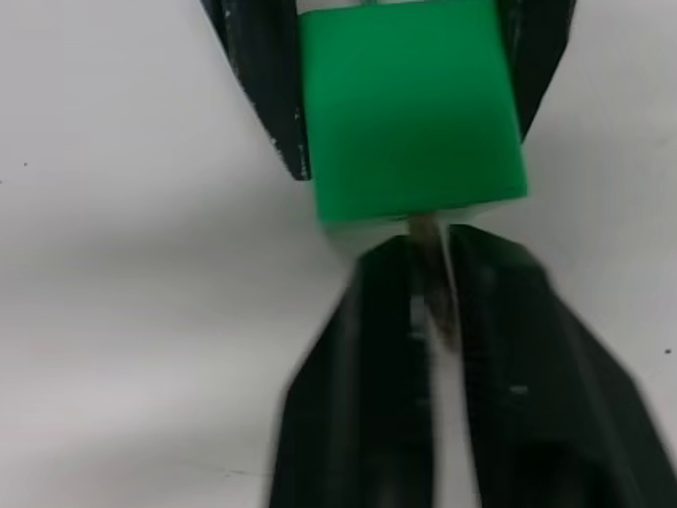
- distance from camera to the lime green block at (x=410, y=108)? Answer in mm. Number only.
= 84
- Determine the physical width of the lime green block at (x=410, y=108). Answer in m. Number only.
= 0.028
